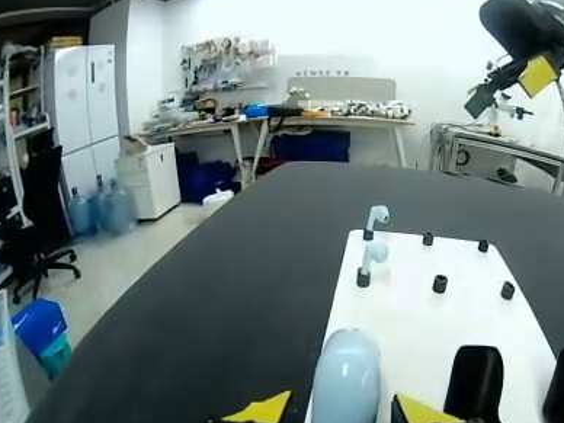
distance from camera to point [156, 316] (m) = 0.22
camera range to point [415, 87] (m) = 2.58
point [412, 119] camera distance (m) = 2.68
point [214, 237] z-depth (m) = 0.35
